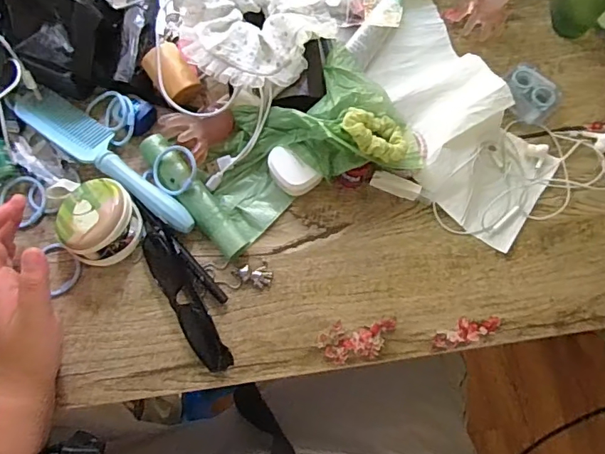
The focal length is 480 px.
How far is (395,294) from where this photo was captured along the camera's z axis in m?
0.45

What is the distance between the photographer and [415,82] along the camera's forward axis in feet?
1.65

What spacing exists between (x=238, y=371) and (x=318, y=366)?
0.236 ft

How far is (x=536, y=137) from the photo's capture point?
0.51 meters

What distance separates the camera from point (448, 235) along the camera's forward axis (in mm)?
468

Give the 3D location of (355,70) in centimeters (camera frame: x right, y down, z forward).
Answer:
(5.3, -15.8, 48.3)

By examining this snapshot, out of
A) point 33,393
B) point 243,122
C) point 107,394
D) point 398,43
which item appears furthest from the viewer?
point 398,43

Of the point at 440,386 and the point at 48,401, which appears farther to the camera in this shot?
the point at 440,386

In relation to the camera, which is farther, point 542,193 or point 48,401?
point 542,193

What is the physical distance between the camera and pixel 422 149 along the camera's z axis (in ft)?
1.52

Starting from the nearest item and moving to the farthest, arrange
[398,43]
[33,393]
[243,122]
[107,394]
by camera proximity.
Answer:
[33,393] < [107,394] < [243,122] < [398,43]

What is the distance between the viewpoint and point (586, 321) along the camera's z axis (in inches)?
17.92

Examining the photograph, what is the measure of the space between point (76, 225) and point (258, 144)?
182mm

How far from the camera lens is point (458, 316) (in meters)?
0.45

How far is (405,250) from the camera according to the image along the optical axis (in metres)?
0.46

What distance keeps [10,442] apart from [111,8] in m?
0.42

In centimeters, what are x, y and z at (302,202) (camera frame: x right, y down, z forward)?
(0.0, -2.4, 47.1)

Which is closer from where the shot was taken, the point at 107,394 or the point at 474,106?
the point at 107,394

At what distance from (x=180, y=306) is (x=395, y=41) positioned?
357 mm

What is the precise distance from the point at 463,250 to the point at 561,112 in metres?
0.18

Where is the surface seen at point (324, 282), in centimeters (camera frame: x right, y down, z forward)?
(2.1, 5.3, 45.2)

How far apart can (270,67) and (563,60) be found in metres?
0.32

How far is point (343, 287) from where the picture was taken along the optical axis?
45.2 centimetres
